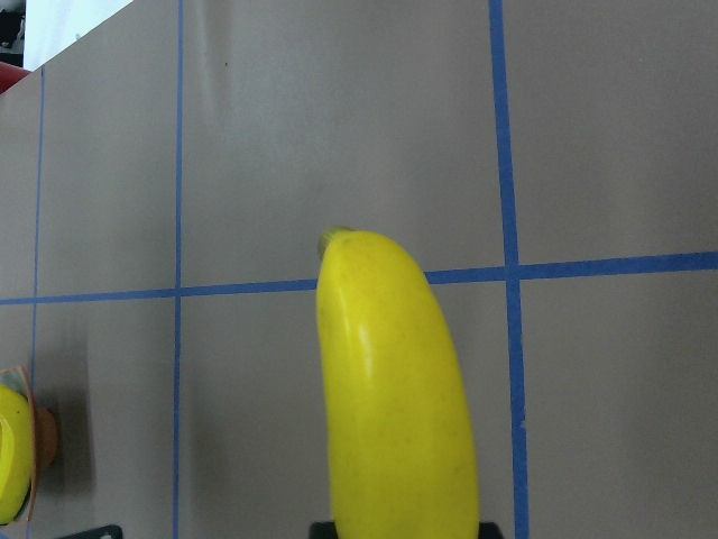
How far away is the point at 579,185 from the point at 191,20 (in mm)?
502

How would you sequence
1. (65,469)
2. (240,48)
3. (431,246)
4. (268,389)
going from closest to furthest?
(431,246) → (268,389) → (240,48) → (65,469)

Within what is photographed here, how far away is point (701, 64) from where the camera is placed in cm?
30.2

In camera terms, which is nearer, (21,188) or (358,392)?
(358,392)

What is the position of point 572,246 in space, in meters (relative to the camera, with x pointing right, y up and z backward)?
(0.140, 0.014, -0.341)

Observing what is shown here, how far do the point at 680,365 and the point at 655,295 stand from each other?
42 millimetres

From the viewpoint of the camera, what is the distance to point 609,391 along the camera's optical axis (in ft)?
1.058

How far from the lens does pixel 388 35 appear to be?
440 millimetres

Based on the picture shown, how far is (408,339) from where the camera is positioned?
13.8 centimetres

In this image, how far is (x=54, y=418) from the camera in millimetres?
780

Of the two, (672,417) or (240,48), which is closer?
(672,417)

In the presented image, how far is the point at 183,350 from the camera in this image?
59.2cm

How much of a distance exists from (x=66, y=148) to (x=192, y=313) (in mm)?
420

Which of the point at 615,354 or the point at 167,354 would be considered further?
the point at 167,354

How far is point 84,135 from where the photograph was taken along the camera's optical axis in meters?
0.769

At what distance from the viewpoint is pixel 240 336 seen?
53.5 cm

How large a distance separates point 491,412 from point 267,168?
31.7 cm

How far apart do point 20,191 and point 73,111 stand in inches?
8.65

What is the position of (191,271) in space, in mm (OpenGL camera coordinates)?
(-192, -4, -591)

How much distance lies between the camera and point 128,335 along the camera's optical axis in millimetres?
666

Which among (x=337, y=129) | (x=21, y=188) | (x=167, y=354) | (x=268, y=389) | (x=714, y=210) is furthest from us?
(x=21, y=188)

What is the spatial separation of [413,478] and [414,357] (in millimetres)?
29

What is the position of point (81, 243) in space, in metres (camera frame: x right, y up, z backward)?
(-0.408, 0.036, -0.759)
